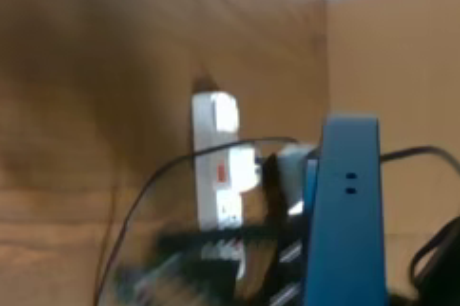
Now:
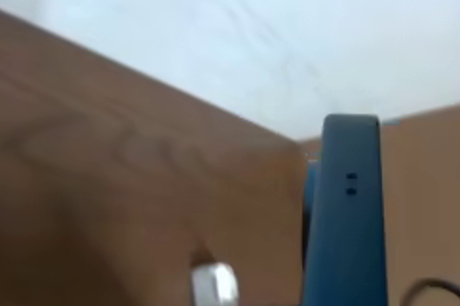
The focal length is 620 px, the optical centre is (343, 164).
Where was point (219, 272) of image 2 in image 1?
[220, 98]
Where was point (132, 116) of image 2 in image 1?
out of view
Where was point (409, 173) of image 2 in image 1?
[439, 40]
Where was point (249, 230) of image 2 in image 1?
[263, 73]
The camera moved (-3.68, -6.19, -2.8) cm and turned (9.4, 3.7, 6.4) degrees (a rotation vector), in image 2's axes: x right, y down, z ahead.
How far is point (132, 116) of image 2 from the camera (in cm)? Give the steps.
Match in image 1: out of view, so can't triangulate
Estimated depth ≈ 62.8 cm
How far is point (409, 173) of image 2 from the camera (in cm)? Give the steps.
Match in image 1: (439, 40)
Lens distortion: small
Corrected for the turn = (439, 40) rotated by (-9.4, -3.7, -6.4) degrees = (388, 136)
Shift in y = 136 - 173 = -37 px
Pixels from centre = 136 - 164 = -28 px
Depth = (focal length * move down - pixels from centre * move ahead) / shift = (620 * (-6.19) - (-28) * (-2.8)) / (-37) = (-3837.8 - 78.4) / (-37) = -3916.2 / (-37) = 105.8 cm
